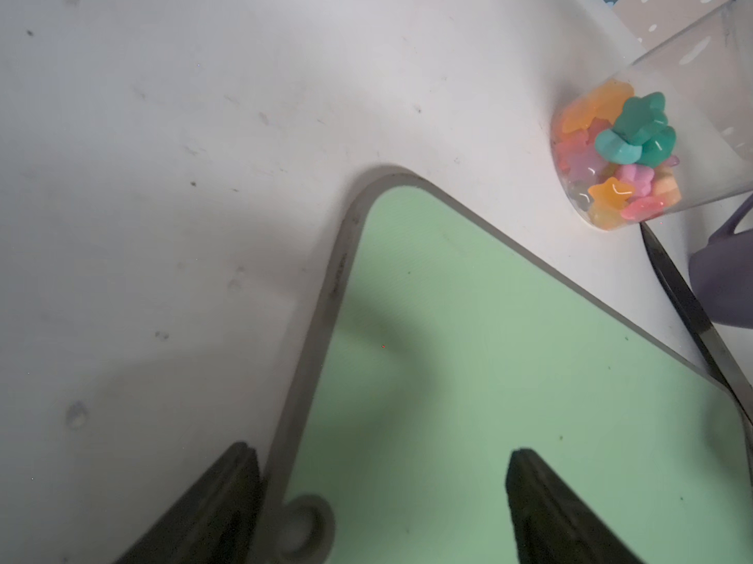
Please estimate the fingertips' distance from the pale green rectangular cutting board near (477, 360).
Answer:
5.1 cm
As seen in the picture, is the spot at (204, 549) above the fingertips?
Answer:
no
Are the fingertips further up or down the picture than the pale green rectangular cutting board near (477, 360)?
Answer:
down
